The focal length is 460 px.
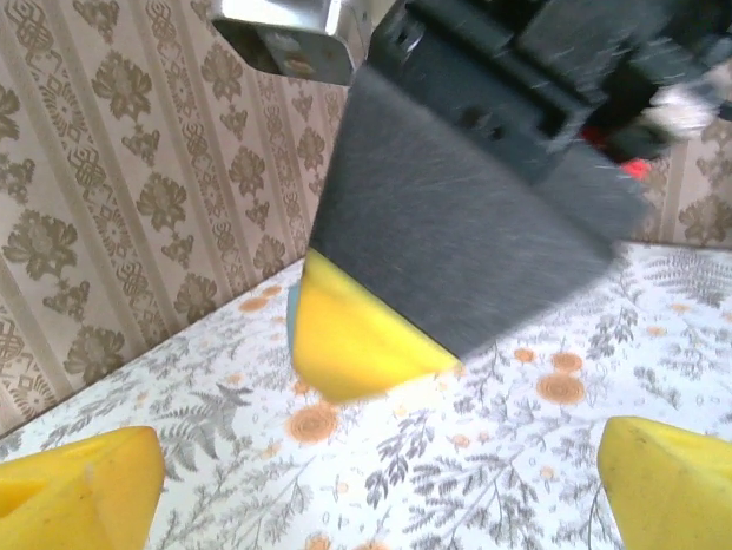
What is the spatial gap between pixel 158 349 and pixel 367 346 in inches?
21.37

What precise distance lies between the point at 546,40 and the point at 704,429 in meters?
0.38

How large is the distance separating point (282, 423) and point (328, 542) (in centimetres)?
13.0

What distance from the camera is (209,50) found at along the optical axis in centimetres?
59.6

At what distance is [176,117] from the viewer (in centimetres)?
57.2

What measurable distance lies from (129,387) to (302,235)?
374 millimetres

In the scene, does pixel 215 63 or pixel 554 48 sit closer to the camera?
pixel 554 48

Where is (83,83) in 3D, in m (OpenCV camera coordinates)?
(-0.299, -0.202, 0.484)

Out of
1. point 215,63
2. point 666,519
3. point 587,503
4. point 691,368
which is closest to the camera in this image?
point 666,519

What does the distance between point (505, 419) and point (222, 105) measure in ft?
1.73

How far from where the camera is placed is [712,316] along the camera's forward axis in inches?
18.11

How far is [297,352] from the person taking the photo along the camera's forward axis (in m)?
0.10

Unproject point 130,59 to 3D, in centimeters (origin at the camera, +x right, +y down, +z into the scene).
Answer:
(-26.7, -24.4, 51.9)

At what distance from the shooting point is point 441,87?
8.5cm

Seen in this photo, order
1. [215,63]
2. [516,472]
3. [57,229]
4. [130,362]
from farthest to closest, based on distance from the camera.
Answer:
[215,63]
[130,362]
[57,229]
[516,472]

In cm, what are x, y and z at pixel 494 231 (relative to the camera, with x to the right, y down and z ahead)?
(2.2, -0.7, 7.9)

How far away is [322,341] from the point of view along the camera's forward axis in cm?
9.3

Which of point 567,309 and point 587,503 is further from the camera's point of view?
point 567,309

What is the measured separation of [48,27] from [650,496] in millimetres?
593

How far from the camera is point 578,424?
36.2 cm

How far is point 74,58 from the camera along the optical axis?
47.5 centimetres

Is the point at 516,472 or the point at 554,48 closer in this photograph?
the point at 554,48

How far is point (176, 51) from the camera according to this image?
561mm
